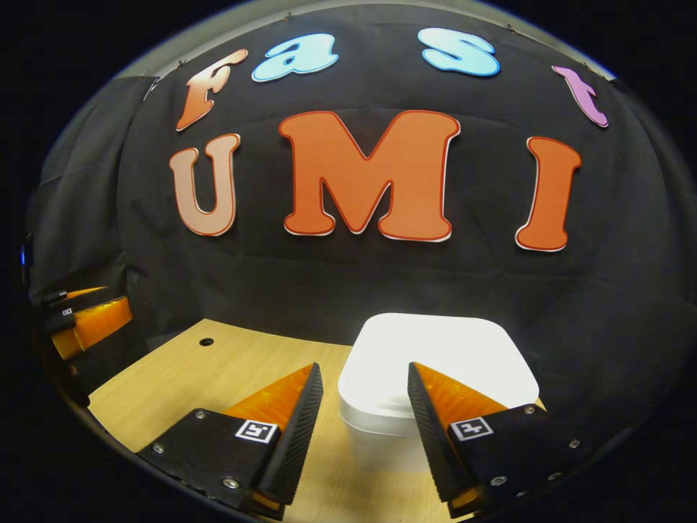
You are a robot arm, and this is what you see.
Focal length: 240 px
The actual distance between the point at column 205, row 366 and the point at column 276, row 339 is close to 10.8 inches.
The depth of the point at column 205, row 366 is 21.3 inches.
The point at column 303, row 343 is at a depth of 27.8 inches.
The range from the camera to the point at column 371, row 204 is 17.4 inches.
Checking the point at column 438, row 416 against the point at column 276, row 339, the farther from the camera turns out to be the point at column 276, row 339.
As far as I can tell, the point at column 298, row 265 is 22.1 inches from the camera.
From the lens, the point at column 494, row 229 is about 16.0 inches away.
